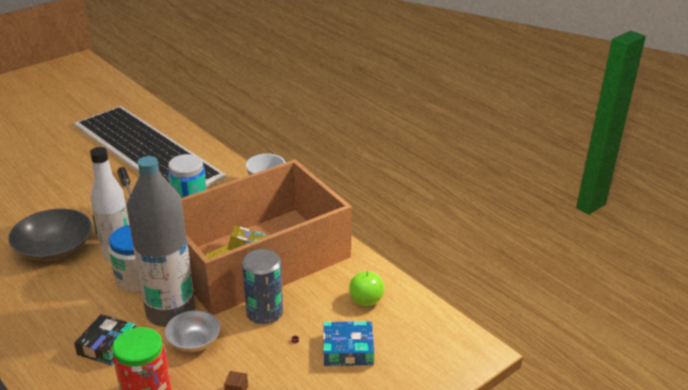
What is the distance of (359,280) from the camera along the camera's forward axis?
1440 mm

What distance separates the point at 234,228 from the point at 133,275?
21.0cm

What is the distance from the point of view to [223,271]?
55.36 inches

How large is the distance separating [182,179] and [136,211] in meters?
0.278

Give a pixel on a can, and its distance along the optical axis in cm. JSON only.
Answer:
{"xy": [262, 287], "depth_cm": 137.2}

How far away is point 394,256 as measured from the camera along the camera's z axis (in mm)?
2562

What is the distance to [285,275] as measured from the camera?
1.502 meters

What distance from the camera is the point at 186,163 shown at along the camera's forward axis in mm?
1578

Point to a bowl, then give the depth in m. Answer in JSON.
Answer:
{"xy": [193, 330], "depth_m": 1.405}

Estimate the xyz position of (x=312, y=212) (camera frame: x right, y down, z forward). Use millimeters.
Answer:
(-63, 35, 1644)

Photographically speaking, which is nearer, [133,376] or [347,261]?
[133,376]

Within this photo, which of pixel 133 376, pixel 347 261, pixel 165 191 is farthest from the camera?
pixel 347 261

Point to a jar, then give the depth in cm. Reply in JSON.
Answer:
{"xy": [142, 370], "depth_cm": 120.4}

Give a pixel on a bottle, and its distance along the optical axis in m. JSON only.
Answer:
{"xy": [160, 245], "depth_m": 1.320}

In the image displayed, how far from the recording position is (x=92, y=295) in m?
1.485

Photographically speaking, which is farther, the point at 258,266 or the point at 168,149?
the point at 168,149

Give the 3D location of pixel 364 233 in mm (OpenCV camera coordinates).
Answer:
(67, 126, 2657)

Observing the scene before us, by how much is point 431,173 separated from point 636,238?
2.419 feet

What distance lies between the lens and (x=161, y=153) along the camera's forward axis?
186.3 cm

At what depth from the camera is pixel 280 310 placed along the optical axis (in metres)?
1.427

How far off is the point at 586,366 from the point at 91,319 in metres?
1.344
